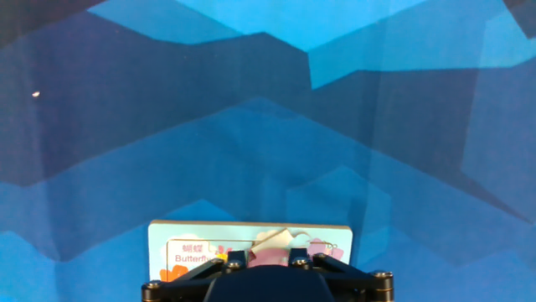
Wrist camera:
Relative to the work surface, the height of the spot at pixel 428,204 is 0.0cm.
